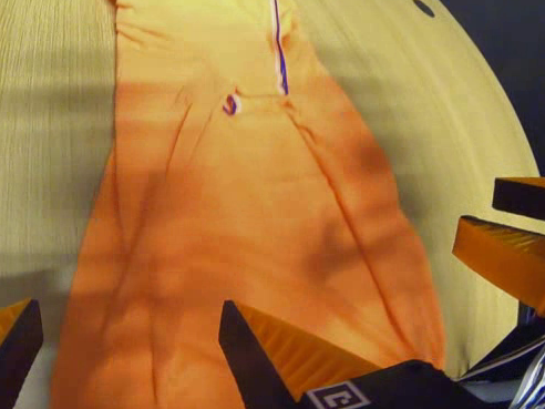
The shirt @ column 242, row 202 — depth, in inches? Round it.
10 inches

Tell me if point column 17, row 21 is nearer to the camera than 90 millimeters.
no

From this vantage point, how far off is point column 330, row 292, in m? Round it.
0.26 meters

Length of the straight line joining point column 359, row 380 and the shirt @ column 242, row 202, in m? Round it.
0.18 meters

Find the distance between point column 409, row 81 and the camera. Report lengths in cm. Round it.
41 centimeters

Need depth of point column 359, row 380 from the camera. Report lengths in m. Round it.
0.09 meters

